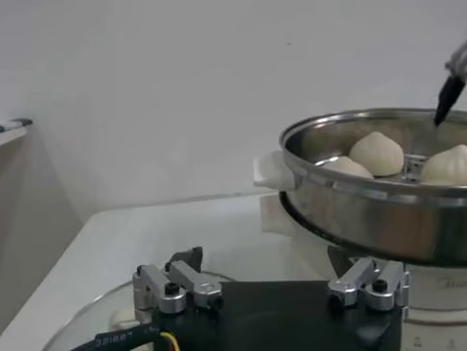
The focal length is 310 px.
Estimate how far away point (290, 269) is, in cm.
49.1
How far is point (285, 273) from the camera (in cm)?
48.3
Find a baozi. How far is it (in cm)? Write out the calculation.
Pixel: (376, 152)
Endpoints: (359, 140), (400, 170)
Apparent span = sqrt((400 - 359)^2 + (170 - 140)^2) = 51 px
Actual span: about 6.9 cm
Depth = focal length * actual span / apparent span = 310 * 6.9 / 51 = 41.9 cm
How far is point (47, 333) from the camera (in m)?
0.412
